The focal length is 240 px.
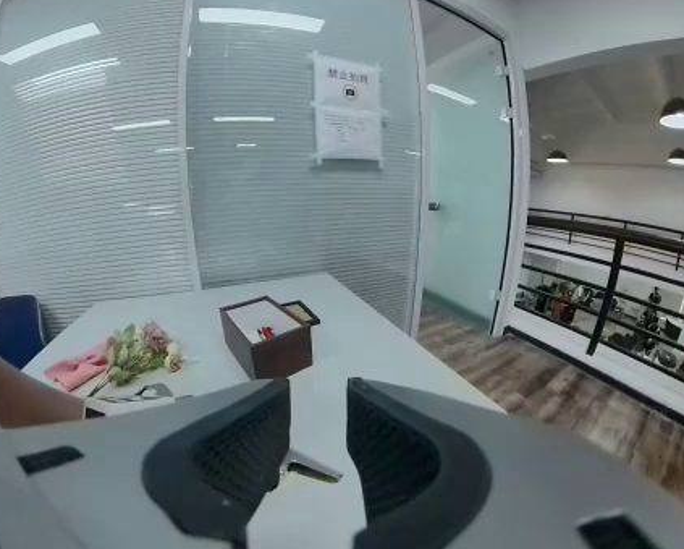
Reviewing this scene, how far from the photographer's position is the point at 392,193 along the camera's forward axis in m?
1.152

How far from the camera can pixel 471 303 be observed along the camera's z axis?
2.169 m

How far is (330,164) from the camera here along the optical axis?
0.991m

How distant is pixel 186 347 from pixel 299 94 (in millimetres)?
1006

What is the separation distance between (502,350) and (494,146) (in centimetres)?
160.5

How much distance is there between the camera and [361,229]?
1136 mm

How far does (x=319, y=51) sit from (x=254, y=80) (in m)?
0.323

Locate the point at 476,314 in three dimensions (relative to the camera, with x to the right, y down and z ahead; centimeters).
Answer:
(125.0, 38.1, 215.2)

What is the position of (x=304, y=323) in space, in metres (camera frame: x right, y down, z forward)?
(-0.073, 0.097, 0.479)

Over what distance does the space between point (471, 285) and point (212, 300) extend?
6.920ft

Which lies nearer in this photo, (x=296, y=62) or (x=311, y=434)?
(x=311, y=434)

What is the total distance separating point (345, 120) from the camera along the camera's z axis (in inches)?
37.34

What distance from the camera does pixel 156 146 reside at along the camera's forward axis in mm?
689

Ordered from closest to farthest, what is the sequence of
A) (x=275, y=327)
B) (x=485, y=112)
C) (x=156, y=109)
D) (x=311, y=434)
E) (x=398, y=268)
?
(x=311, y=434)
(x=275, y=327)
(x=156, y=109)
(x=398, y=268)
(x=485, y=112)

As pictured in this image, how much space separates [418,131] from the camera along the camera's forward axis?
43.86 inches

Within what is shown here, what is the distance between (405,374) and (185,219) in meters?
0.896

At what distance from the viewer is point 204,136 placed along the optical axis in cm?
76.0

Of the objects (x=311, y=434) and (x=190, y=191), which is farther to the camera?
(x=190, y=191)

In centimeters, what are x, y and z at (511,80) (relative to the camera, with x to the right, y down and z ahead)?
(129.8, -140.3, 132.8)

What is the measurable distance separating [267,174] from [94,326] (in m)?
0.836

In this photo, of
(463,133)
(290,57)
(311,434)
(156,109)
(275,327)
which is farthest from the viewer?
(463,133)

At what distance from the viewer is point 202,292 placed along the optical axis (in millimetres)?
878
